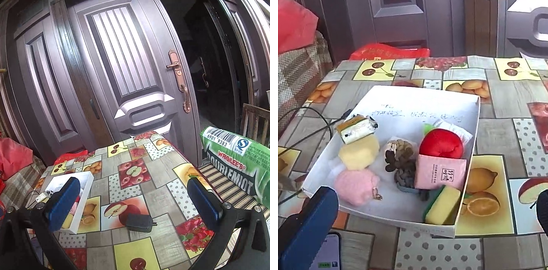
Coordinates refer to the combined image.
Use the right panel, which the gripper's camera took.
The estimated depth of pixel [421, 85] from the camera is 24 inches.
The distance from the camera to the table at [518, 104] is 20 inches.
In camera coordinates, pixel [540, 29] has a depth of 32 inches.
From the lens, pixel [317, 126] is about 21 inches away.
